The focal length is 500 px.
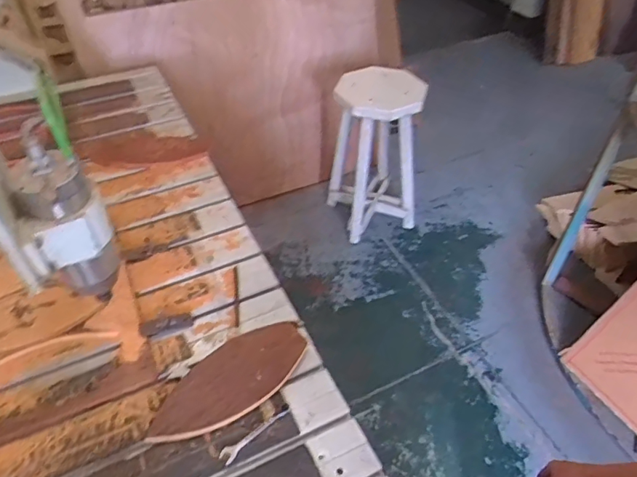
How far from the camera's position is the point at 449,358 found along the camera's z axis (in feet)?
5.60

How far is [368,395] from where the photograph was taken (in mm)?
1622

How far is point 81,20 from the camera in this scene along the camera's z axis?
172.5 centimetres

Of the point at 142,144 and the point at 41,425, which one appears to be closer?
the point at 41,425

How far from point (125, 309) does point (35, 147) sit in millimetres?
352

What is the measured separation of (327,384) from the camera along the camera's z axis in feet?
2.82

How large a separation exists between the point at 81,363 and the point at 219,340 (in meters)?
0.24

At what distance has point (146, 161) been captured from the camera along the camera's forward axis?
129.9 centimetres

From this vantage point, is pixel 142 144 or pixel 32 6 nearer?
pixel 142 144

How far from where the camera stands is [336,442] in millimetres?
786

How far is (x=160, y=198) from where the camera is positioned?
1164 millimetres

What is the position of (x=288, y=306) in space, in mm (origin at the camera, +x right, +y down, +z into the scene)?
(-58, 132, 969)

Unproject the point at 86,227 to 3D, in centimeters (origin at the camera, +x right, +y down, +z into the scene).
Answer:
(-34.5, -1.6, 74.6)

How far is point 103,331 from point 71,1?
1.34 meters

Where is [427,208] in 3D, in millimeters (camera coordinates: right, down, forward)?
(505, -139, 2310)

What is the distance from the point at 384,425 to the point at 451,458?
217 mm

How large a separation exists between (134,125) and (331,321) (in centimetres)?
90.9

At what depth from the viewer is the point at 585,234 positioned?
1906 mm

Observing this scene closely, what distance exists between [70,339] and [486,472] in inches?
47.90

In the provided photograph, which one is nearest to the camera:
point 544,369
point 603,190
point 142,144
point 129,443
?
point 129,443

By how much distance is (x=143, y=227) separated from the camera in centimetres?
109.4

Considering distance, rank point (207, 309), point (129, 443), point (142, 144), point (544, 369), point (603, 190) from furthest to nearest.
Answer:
point (603, 190), point (544, 369), point (142, 144), point (207, 309), point (129, 443)
